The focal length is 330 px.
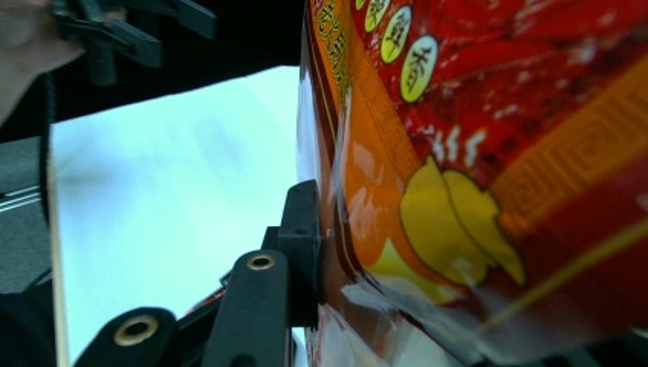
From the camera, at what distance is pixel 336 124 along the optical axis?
0.279ft

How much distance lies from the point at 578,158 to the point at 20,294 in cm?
58.6

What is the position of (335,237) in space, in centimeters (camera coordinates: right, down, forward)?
(0.3, 1.3, 8.1)

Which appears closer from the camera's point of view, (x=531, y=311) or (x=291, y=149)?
(x=531, y=311)

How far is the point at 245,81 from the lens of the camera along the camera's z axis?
0.607m

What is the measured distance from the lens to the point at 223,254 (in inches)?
14.83

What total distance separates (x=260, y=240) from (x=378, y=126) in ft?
1.132

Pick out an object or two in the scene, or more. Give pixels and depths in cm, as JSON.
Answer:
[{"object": "bag", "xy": [495, 153], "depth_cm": 4.1}]

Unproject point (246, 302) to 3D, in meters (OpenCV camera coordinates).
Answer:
(-0.015, 0.024, 0.067)

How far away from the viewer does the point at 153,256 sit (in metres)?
0.371

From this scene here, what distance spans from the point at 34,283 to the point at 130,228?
0.961 meters

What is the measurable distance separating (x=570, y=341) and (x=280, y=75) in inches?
25.12

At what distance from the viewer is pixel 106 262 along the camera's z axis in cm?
36.5

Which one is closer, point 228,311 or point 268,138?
point 228,311

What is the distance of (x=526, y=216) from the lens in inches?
1.53

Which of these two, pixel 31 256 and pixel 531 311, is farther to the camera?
pixel 31 256

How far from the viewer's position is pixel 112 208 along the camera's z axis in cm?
41.1

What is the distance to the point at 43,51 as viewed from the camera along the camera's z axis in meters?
0.320
